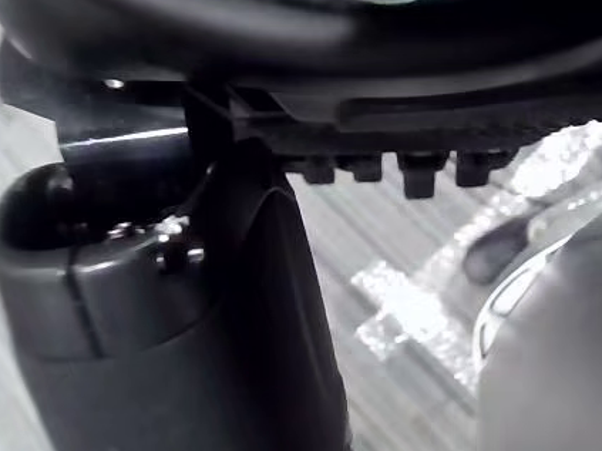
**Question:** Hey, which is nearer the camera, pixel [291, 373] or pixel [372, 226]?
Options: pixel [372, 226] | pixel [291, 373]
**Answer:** pixel [291, 373]

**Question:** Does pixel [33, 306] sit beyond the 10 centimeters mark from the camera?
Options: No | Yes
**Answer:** No

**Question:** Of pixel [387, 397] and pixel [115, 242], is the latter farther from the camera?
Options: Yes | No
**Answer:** No

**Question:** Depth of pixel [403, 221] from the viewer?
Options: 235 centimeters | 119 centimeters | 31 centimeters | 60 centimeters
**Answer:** 60 centimeters

